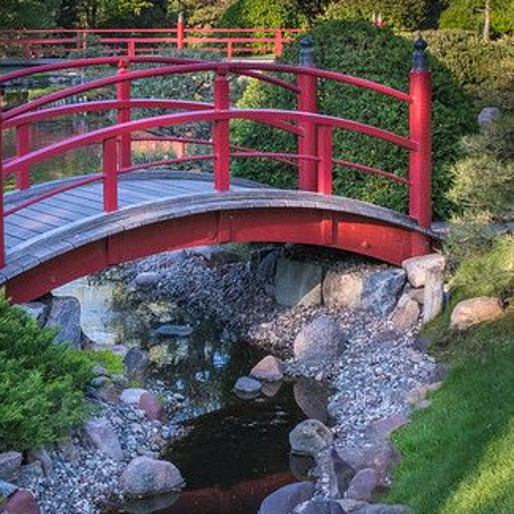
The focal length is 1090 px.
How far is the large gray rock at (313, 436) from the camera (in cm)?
768.4
